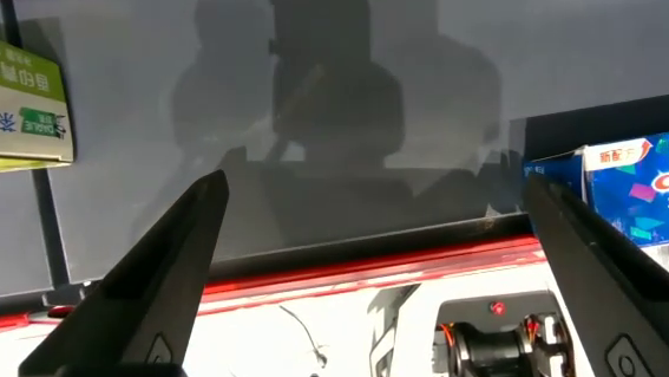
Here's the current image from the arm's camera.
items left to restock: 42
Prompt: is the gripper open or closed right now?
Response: it's open

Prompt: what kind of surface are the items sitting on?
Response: they're on a smooth dark grey shelf or tabletop.

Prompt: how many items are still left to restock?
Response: 42 items

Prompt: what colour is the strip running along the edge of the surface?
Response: the strip along the edge is red.

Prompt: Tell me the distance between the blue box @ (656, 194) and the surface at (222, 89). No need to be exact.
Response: 6 inches

